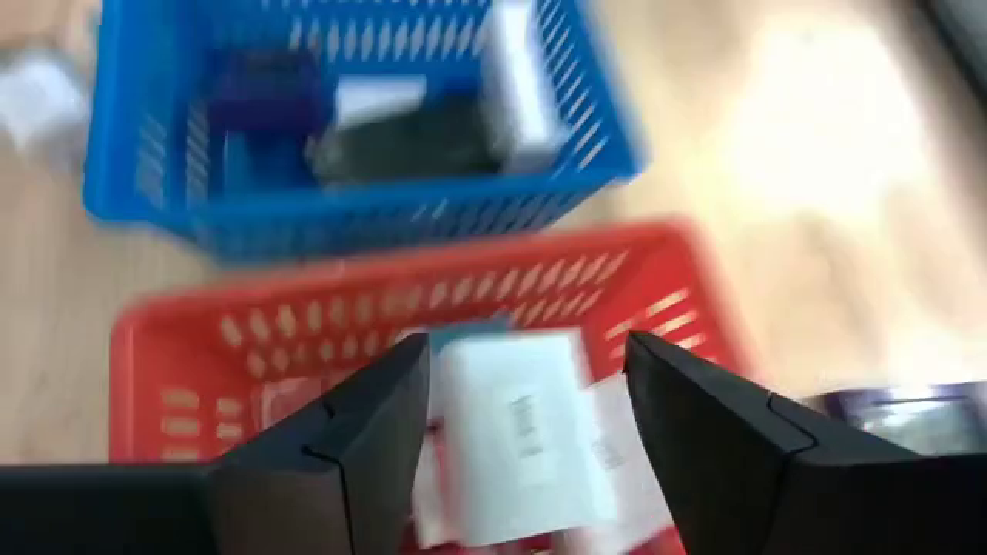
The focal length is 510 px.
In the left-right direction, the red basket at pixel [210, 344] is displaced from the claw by 9 centimetres left.
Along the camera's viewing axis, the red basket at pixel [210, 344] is 14 centimetres out.
